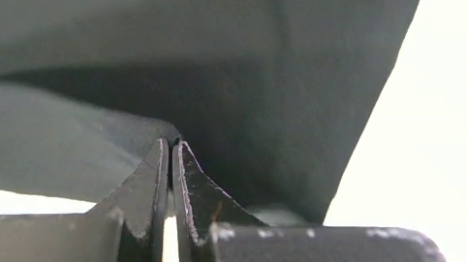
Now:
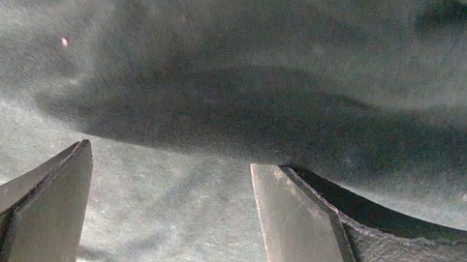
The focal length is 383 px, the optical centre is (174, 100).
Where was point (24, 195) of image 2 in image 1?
on the gripper
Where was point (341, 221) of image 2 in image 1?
on the gripper
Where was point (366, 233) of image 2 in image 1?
on the gripper
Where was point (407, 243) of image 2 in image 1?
on the gripper
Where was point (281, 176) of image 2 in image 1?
on the gripper
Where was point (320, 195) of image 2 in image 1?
on the gripper
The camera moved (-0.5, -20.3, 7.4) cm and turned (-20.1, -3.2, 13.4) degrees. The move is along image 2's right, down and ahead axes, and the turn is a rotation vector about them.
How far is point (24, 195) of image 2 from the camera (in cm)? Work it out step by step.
Match in image 1: it moves with the camera, so can't triangulate
Estimated depth: about 8.8 cm
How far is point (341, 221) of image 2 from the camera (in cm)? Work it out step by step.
Match in image 1: it moves with the camera, so can't triangulate
Estimated depth: about 7.1 cm
